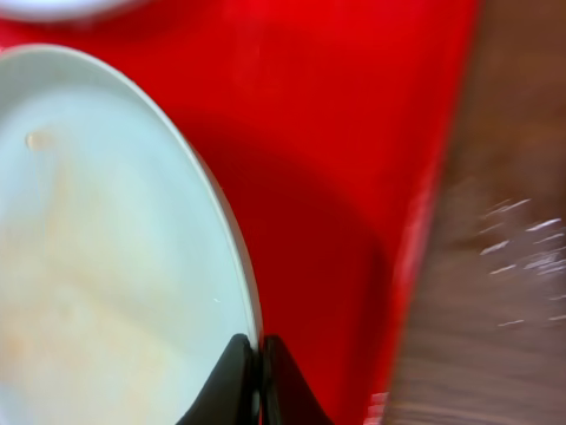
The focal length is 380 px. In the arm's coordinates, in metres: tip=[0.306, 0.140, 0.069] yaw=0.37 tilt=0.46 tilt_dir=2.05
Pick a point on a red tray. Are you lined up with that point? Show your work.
Red tray: at (302, 86)
Spot straight below the gripper: (266, 294)
Error right in the image ~ 0.016 m
Error up in the image ~ 0.092 m
Image right, in the arm's axes = (cos(yaw), sin(yaw)) = (cos(0.37), sin(0.37)) = (0.932, 0.362)
Image up, in the arm's axes = (-sin(yaw), cos(yaw)) = (-0.362, 0.932)
Move = error right * image right + error up * image up = 0.016 * (0.932, 0.362) + 0.092 * (-0.362, 0.932) = (-0.018, 0.092) m
Goal = tip + move = (0.306, 0.140) + (-0.018, 0.092) = (0.288, 0.232) m
Distance to move = sqrt((-0.018)**2 + 0.092**2) = 0.094 m
Lined up (within 0.02 m)? 0.094 >= 0.02, so no
